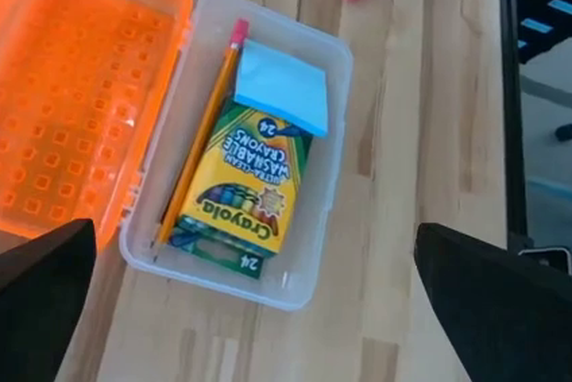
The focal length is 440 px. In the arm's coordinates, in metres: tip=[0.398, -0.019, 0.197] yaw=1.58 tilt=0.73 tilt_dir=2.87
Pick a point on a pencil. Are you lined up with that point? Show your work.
Pencil: at (203, 123)
Where the gripper would land, going straight down: (168, 294)
Gap right in the picture ≈ 0.018 m
Gap up in the picture ≈ 0.121 m
Picture right, in the arm's axes = (cos(yaw), sin(yaw)) = (cos(1.58), sin(1.58)) = (-0.009, 1.000)
Picture up, in the arm's axes = (-sin(yaw), cos(yaw)) = (-1.000, -0.009)
Move = gap right × picture right + gap up × picture up = 0.018 × (-0.009, 1.000) + 0.121 × (-1.000, -0.009) = (-0.121, 0.017) m
Goal = tip + move = (0.398, -0.019) + (-0.121, 0.017) = (0.277, -0.002) m
Length of the move = √((-0.121)² + 0.017²) = 0.122 m
Lined up (within 0.02 m)? 0.122 ≥ 0.02, so no
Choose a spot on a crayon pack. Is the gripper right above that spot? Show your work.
Crayon pack: at (244, 191)
Where the gripper would land, going straight down: (168, 294)
Gap right in the picture ≈ 0.046 m
Gap up in the picture ≈ 0.068 m
Picture right, in the arm's axes = (cos(yaw), sin(yaw)) = (cos(1.58), sin(1.58)) = (-0.009, 1.000)
Picture up, in the arm's axes = (-sin(yaw), cos(yaw)) = (-1.000, -0.009)
Move = gap right × picture right + gap up × picture up = 0.046 × (-0.009, 1.000) + 0.068 × (-1.000, -0.009) = (-0.068, 0.045) m
Goal = tip + move = (0.398, -0.019) + (-0.068, 0.045) = (0.330, 0.026) m
Length of the move = √((-0.068)² + 0.045²) = 0.082 m
Lined up (within 0.02 m)? 0.082 ≥ 0.02, so no
